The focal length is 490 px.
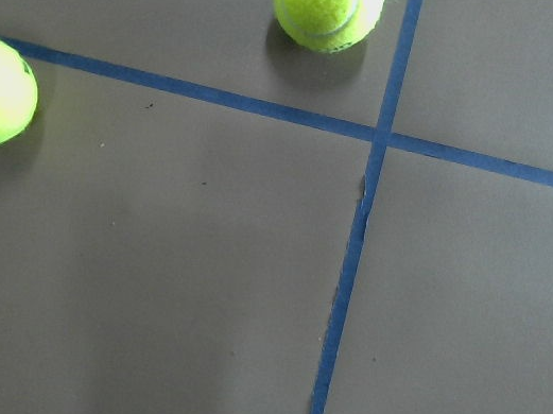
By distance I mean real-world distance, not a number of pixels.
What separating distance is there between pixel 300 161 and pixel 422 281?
11.5 centimetres

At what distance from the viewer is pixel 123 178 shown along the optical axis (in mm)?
332

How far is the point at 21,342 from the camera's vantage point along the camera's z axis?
0.33 metres

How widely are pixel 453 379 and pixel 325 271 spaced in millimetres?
111

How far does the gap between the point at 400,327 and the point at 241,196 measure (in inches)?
5.42

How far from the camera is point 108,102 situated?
0.33 metres

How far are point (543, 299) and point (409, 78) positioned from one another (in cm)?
17.4

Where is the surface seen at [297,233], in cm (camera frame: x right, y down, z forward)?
(1.4, 1.8, 33.2)

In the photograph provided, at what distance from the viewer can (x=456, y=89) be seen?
13.21 inches

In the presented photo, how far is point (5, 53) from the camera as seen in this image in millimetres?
287

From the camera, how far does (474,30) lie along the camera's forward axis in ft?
1.10

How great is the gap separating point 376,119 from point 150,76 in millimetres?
158

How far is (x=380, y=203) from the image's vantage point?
333mm

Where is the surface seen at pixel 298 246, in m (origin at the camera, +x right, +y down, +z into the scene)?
(0.015, 0.027, 0.332)

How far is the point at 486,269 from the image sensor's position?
0.33m

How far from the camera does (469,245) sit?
33.3 centimetres

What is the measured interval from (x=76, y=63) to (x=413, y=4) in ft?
0.77

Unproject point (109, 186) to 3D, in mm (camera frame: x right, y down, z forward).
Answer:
(-113, -14, 332)
